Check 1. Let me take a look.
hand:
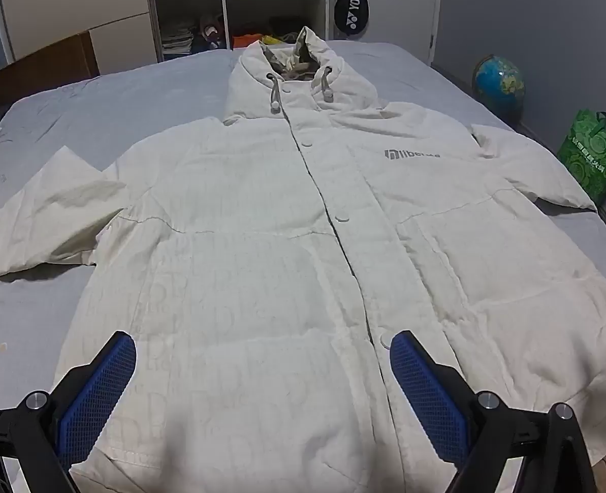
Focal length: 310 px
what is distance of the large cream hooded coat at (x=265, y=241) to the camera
~0.280 m

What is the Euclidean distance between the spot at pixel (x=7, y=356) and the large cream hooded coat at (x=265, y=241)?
~0.295 m

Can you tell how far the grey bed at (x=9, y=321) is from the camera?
~0.217 m

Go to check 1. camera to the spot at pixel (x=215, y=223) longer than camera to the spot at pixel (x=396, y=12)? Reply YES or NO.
NO

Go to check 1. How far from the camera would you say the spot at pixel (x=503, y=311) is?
~0.218 m

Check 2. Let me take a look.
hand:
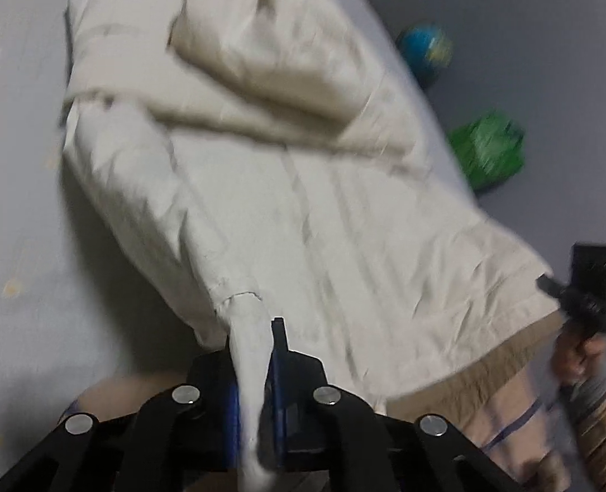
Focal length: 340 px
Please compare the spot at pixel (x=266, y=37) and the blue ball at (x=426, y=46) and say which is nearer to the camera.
the spot at pixel (x=266, y=37)

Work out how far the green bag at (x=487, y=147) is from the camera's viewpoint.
~1.375 m

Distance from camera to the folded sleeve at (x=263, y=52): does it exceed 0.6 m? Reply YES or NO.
NO

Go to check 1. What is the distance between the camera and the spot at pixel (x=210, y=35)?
~1.474 m

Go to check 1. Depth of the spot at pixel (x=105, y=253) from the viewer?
~0.244 m

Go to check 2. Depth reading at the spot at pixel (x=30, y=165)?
~0.195 m

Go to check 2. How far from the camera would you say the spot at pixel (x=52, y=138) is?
~0.213 m

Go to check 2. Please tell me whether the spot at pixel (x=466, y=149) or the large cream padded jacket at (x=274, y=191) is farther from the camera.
the spot at pixel (x=466, y=149)

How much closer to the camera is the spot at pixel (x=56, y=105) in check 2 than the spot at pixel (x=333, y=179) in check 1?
0.131 m

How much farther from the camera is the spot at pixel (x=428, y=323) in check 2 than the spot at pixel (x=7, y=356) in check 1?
0.175 m

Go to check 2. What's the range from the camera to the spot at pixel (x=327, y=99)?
~0.337 m

